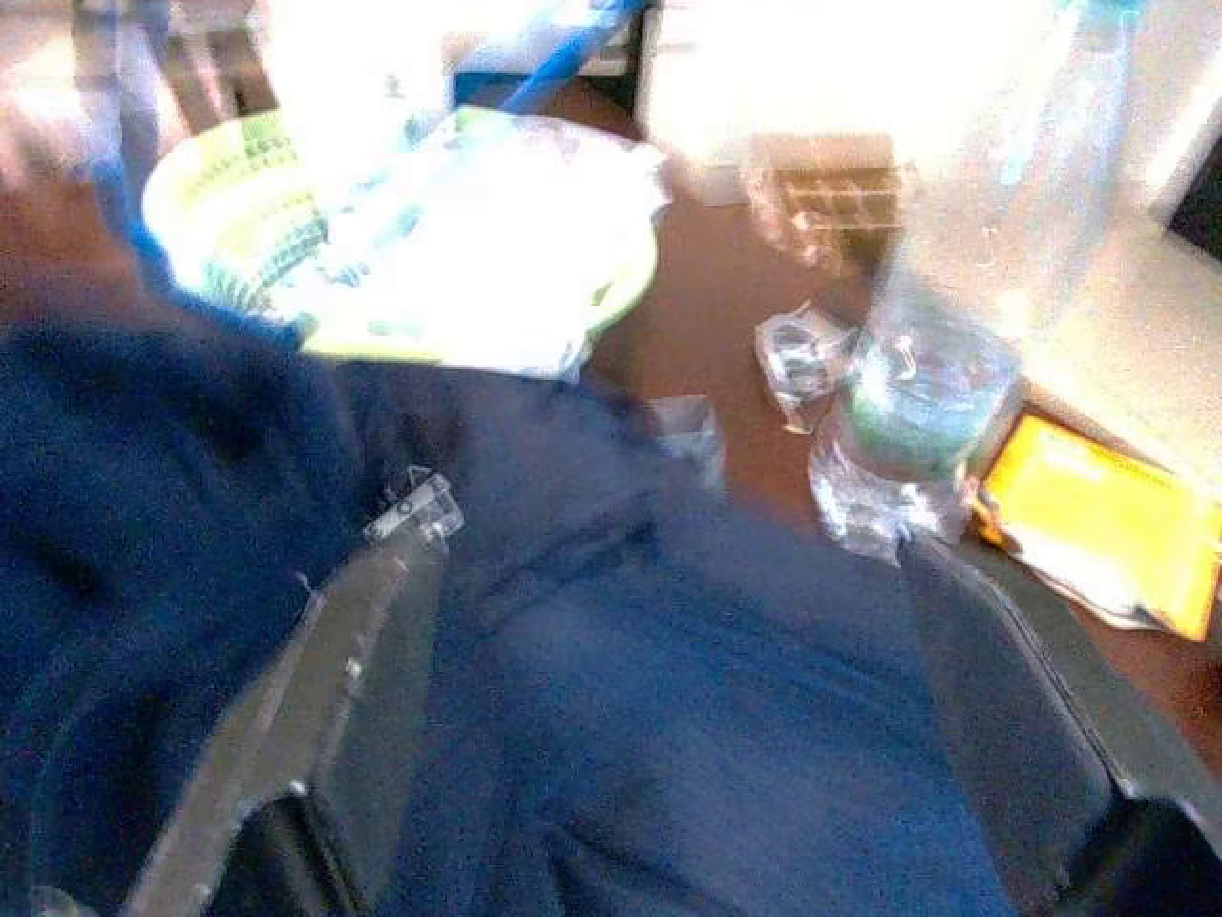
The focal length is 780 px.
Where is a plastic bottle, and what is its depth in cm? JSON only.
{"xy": [888, 421], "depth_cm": 33.1}
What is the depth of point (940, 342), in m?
0.31
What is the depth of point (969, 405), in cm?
31.0
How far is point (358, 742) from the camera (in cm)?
7.2
